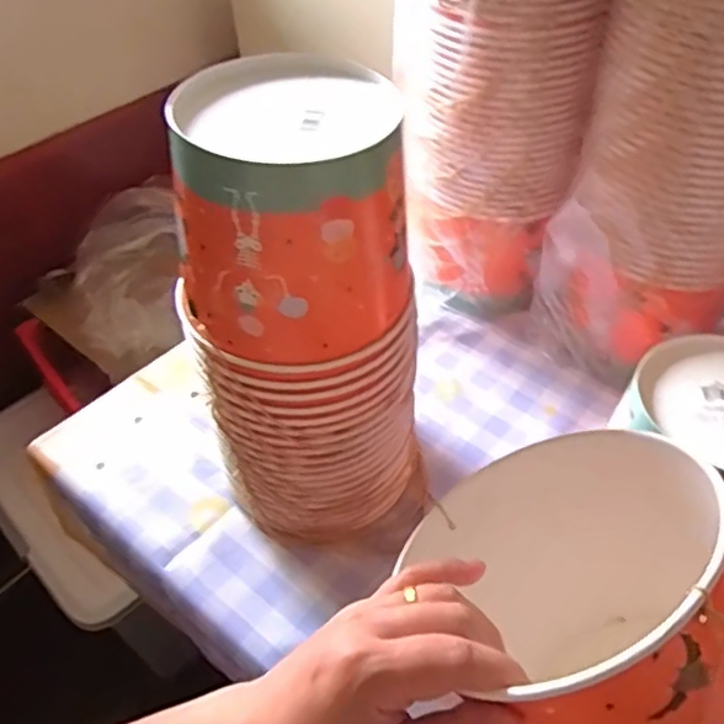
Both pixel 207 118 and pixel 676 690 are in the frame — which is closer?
pixel 676 690

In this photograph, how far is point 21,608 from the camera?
4.525 ft

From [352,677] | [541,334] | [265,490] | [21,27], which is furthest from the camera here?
[21,27]

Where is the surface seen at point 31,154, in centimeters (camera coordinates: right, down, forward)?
(-45.9, -28.8, 97.5)

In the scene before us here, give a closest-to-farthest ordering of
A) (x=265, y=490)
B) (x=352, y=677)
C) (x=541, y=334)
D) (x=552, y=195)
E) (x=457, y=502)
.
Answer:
1. (x=352, y=677)
2. (x=457, y=502)
3. (x=265, y=490)
4. (x=552, y=195)
5. (x=541, y=334)

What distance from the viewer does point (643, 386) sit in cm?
51.4

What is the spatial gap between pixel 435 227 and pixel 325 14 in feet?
2.198

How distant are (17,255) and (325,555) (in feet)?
2.505

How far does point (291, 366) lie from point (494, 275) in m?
0.331

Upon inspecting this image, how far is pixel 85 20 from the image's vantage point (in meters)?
1.050

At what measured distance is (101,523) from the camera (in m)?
0.591

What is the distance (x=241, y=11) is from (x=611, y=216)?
868 mm

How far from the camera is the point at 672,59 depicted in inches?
18.84

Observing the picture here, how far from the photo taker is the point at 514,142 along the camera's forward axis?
60.3 cm

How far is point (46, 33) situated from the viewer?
40.23 inches

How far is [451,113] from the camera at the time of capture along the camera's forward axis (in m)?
0.602

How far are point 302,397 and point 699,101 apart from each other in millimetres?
335

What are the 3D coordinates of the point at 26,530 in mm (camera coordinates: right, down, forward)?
(-486, 243, 1018)

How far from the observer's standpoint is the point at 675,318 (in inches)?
23.91

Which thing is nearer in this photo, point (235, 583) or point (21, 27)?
point (235, 583)

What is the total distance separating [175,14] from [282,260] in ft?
3.073

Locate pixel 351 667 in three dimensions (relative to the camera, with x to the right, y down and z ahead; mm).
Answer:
(-4, 117, 269)

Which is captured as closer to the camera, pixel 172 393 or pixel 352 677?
pixel 352 677
